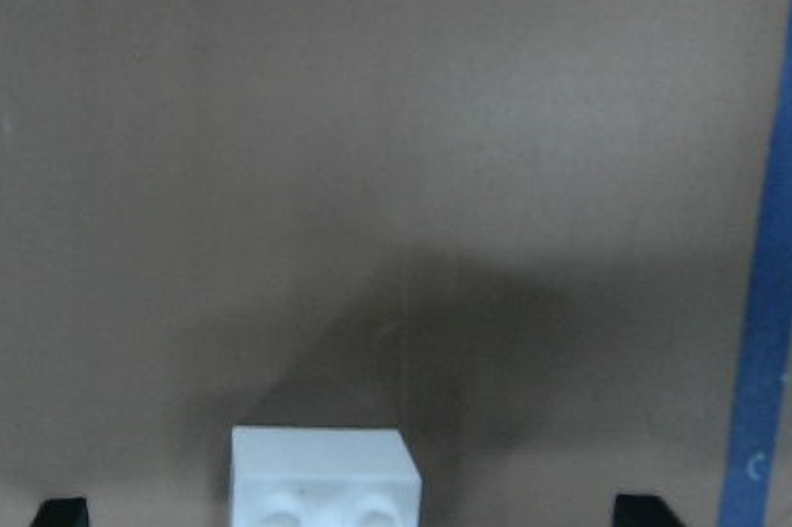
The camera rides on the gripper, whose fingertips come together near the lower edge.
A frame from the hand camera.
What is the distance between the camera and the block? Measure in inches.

~6 inches

